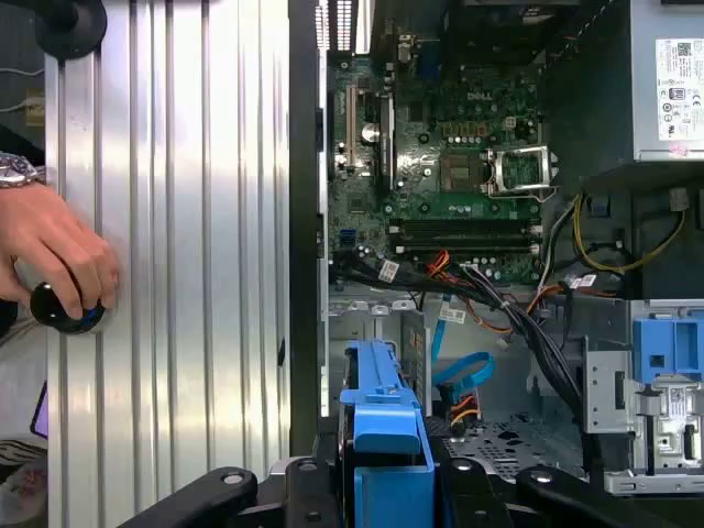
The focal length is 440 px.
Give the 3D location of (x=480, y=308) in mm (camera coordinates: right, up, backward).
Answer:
(142, -43, -475)

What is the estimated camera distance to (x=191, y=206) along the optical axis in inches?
18.83

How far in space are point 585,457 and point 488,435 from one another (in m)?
0.11

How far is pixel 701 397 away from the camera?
0.33 metres

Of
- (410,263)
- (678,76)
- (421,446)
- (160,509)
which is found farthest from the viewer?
(410,263)

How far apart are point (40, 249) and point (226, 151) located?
0.669ft

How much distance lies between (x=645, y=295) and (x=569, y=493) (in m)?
0.43

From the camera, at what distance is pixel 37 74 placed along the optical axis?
4.191 feet

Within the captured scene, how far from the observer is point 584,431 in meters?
0.34

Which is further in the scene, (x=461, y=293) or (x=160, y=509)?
(x=461, y=293)

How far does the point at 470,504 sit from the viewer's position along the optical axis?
0.301 feet

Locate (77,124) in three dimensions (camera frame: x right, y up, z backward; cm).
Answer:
(-30.0, 15.9, -47.7)

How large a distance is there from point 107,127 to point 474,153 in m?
0.40

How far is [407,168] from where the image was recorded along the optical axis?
464mm

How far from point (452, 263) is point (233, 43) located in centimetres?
34.0

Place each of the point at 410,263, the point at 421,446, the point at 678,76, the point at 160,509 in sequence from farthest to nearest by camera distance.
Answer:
1. the point at 410,263
2. the point at 678,76
3. the point at 421,446
4. the point at 160,509

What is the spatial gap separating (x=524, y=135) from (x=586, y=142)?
0.09 m

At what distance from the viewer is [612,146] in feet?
1.16

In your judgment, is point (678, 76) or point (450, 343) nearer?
point (678, 76)

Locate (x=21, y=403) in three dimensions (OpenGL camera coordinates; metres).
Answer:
(-0.494, -0.202, -0.650)

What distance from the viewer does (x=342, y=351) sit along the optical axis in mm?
472

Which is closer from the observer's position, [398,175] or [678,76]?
[678,76]

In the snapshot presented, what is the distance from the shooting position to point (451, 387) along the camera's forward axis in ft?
0.94
